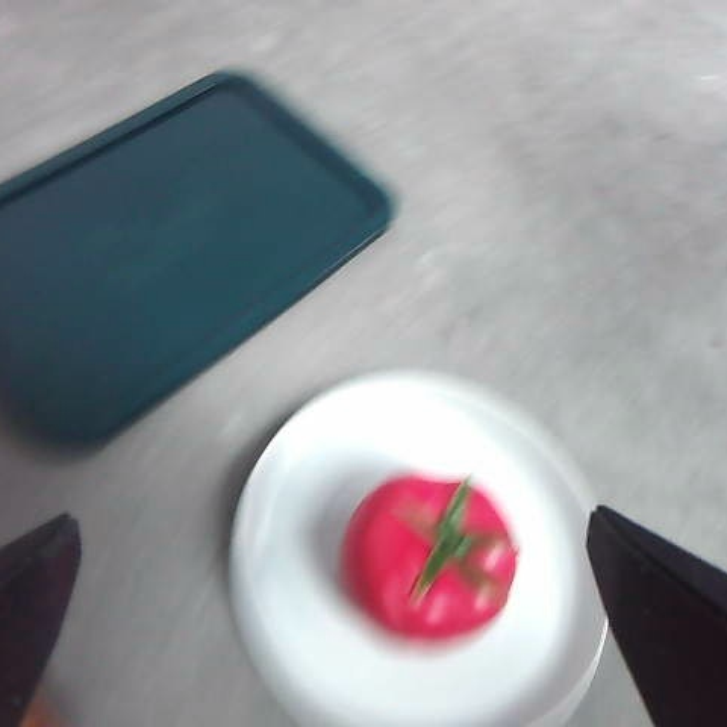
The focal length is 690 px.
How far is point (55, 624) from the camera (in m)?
0.11
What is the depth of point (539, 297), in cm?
44.7
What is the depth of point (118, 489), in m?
0.34
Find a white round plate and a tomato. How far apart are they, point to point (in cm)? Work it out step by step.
White round plate: at (336, 673), depth ~ 31.5 cm
Tomato: at (427, 549), depth ~ 28.3 cm
Gap across the image ~ 7.5 cm
Depth gap = 31.5 - 28.3 = 3.2 cm
Distance = sqrt(gap across the image**2 + depth gap**2) = sqrt(7.5**2 + 3.2**2) = 8.2 cm
